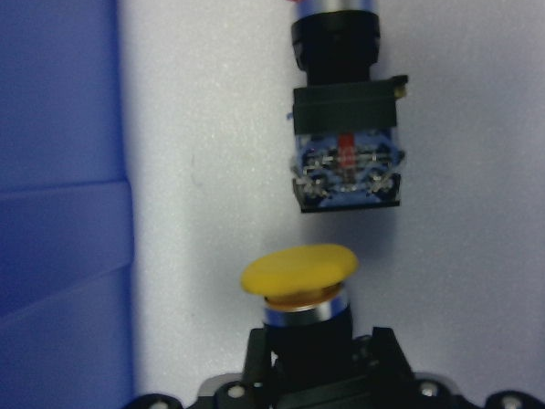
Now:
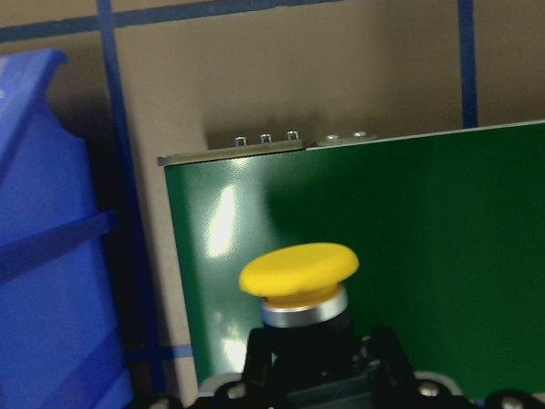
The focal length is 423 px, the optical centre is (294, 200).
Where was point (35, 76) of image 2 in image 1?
out of view
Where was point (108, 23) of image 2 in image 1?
out of view
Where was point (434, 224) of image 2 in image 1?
out of view
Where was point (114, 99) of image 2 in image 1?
out of view
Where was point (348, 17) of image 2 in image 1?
out of view
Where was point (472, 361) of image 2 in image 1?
out of view
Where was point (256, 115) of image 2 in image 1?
out of view
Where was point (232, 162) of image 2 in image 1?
out of view
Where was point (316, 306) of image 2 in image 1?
moved
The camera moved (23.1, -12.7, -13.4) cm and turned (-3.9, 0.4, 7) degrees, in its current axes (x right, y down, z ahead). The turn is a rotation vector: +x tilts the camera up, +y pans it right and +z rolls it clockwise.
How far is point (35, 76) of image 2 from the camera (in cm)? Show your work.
In image 1: out of view, so can't triangulate
Depth by eye: about 23.0 cm
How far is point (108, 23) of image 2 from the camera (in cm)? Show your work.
In image 1: out of view, so can't triangulate
Depth by eye: about 28.4 cm
